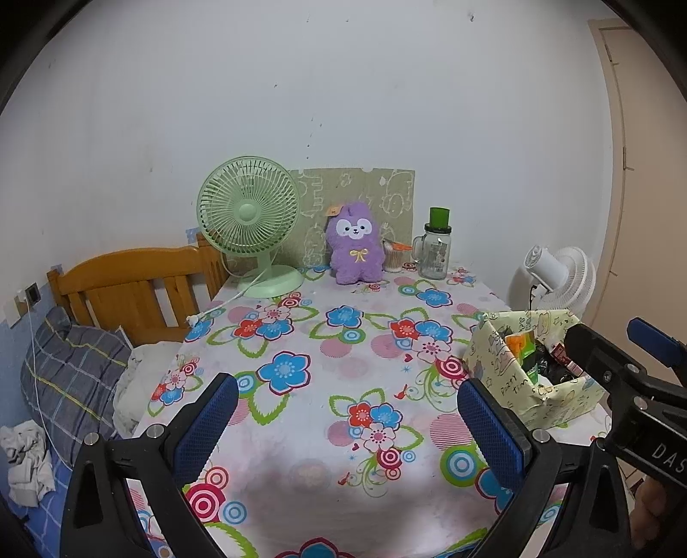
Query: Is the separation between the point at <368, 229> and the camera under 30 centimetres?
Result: No
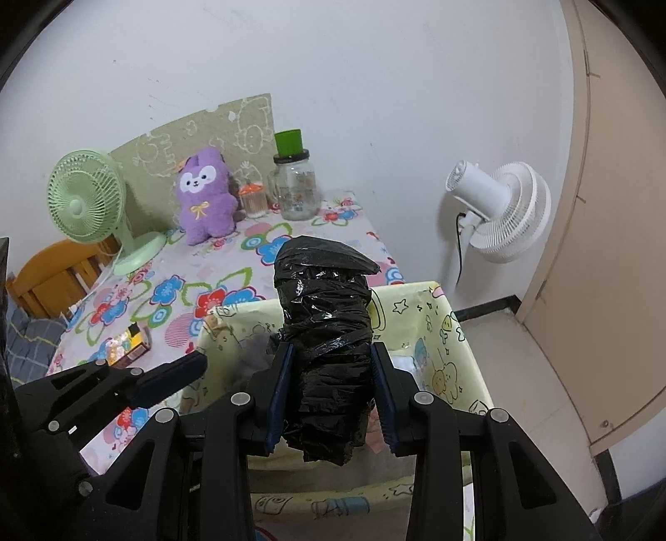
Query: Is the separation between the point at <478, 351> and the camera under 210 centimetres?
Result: Yes
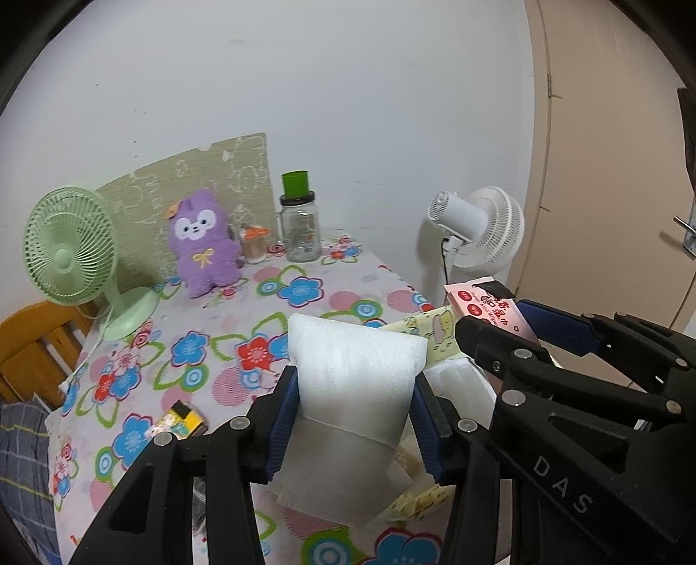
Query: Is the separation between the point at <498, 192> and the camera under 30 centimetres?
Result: No
